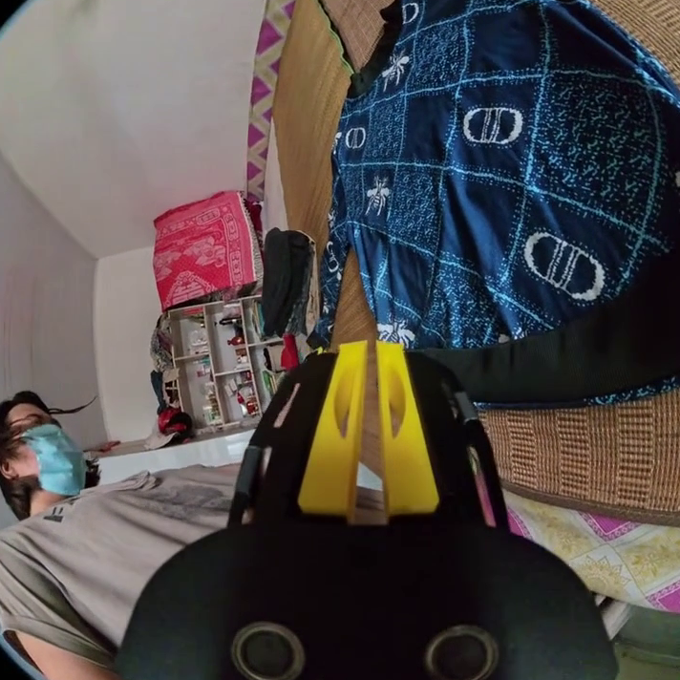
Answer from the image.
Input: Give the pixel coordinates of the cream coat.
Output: Not in this picture
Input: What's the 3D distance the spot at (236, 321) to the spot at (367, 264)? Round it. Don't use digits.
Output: Seven feet
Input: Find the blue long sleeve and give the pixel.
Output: (504, 165)
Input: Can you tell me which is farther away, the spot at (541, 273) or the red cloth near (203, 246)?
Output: The red cloth near (203, 246)
